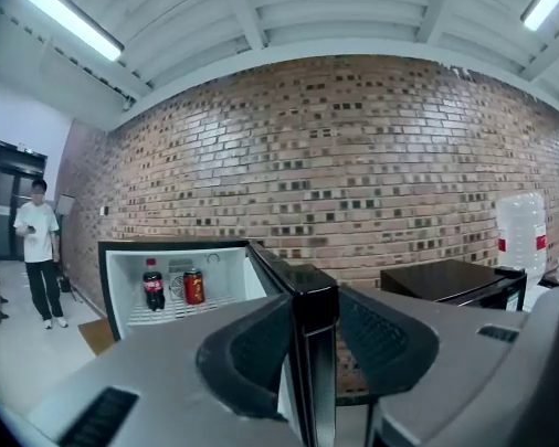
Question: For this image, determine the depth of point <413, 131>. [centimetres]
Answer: It's roughly 68.6 centimetres from the lens.

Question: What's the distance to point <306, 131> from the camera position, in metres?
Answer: The depth is 0.875 metres.

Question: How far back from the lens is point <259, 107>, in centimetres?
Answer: The camera is 96.8 centimetres from point <259, 107>.

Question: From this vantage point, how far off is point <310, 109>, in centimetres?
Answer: Roughly 86.6 centimetres.

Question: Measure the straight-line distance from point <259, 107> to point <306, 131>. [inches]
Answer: 15.6 inches

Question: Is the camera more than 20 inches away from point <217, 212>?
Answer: Yes

